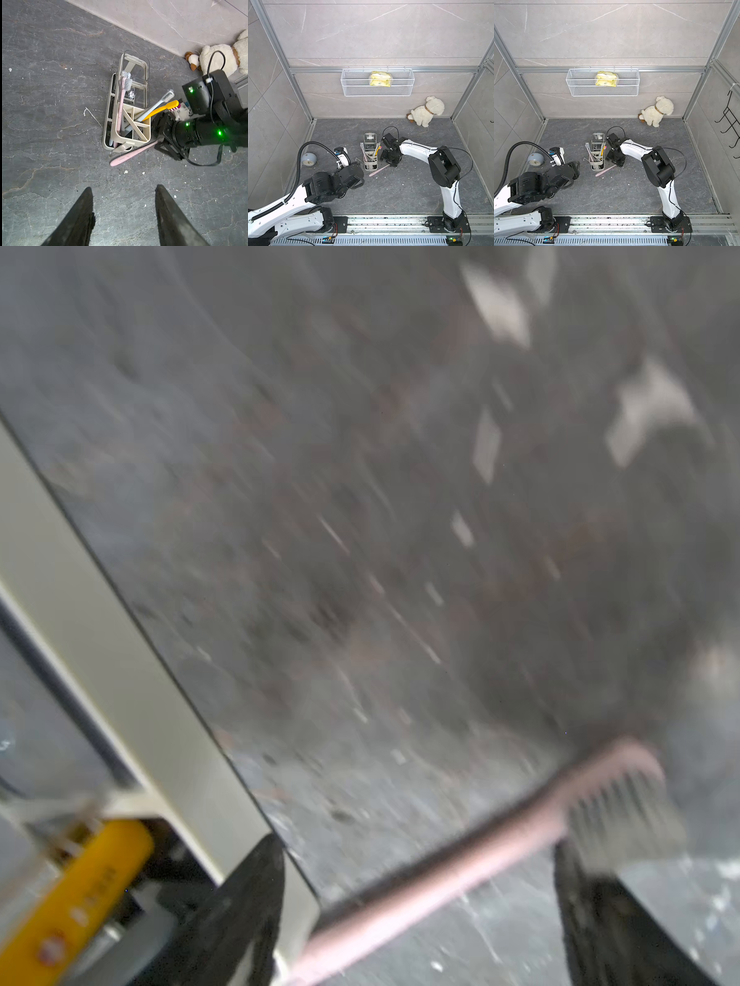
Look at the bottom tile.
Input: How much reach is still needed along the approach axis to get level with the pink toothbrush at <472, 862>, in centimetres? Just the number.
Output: 0.8
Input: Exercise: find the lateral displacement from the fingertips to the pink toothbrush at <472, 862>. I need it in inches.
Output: 0.4 to the right
